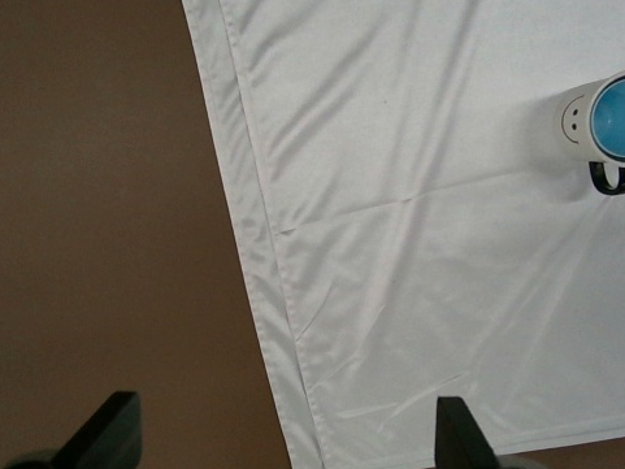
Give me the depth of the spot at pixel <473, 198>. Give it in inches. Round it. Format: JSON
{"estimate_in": 23}
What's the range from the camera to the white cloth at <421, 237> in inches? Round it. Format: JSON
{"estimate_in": 24}
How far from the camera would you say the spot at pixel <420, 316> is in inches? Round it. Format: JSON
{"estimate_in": 24}
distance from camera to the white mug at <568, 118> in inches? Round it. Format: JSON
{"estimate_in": 21}
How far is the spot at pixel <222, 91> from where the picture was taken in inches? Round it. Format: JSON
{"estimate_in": 23}
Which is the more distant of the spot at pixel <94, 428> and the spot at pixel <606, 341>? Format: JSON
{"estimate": "spot at pixel <606, 341>"}
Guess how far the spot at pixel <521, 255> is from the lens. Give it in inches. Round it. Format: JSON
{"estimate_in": 24}
